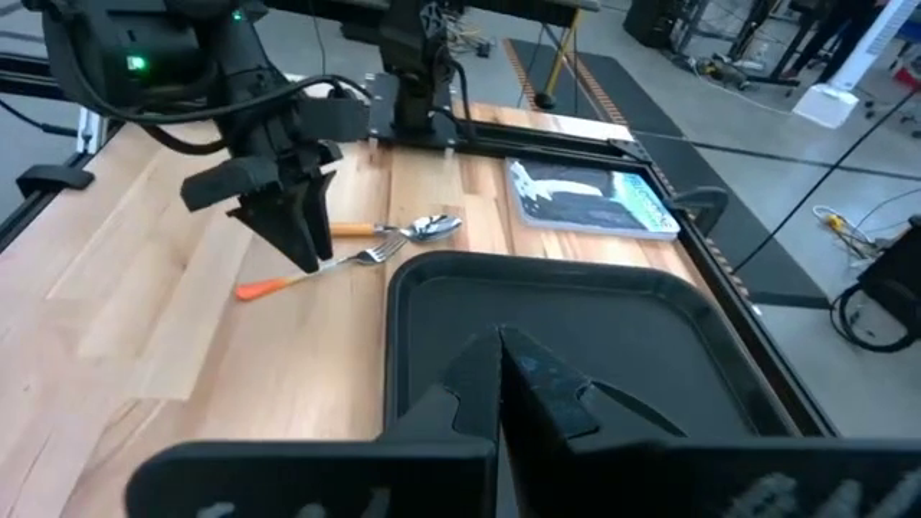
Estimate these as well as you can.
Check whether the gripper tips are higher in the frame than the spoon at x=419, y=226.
No.
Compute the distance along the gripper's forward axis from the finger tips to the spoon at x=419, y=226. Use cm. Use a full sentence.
Moving straight along its axis, the tool tip reaches the level of the spoon at x=419, y=226 after 43.2 centimeters.
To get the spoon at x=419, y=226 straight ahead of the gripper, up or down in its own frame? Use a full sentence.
To aim directly at the spoon at x=419, y=226, the end effector must shift, in its own frame, down.
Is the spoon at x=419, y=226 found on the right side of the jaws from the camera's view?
No.
